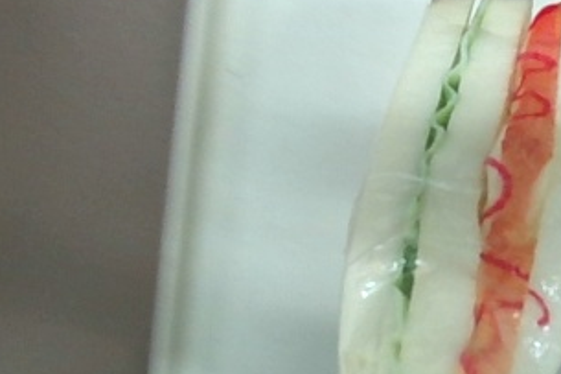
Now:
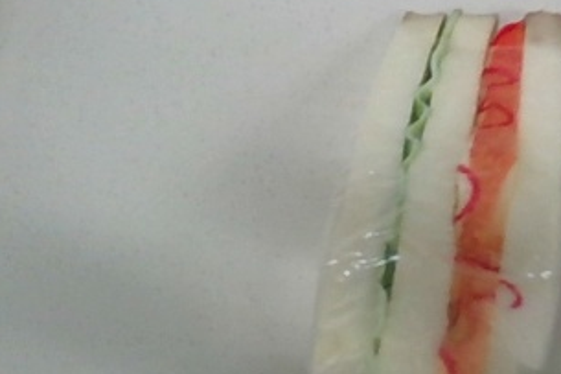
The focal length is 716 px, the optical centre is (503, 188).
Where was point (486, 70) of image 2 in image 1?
moved
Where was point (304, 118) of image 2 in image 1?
hidden
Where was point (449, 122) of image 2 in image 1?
moved
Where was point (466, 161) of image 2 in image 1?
moved
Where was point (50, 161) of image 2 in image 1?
[287, 250]
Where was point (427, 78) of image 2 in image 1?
moved
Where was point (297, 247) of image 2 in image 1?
hidden
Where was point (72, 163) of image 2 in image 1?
[305, 250]
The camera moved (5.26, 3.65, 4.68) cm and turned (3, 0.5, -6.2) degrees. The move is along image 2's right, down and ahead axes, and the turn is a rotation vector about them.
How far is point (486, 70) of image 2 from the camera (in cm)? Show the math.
Match in image 1: it moved, so can't triangulate
Depth by eye ≈ 18.0 cm
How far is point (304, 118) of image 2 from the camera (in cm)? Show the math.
Match in image 1: hidden, so can't triangulate
Depth by eye ≈ 21.2 cm
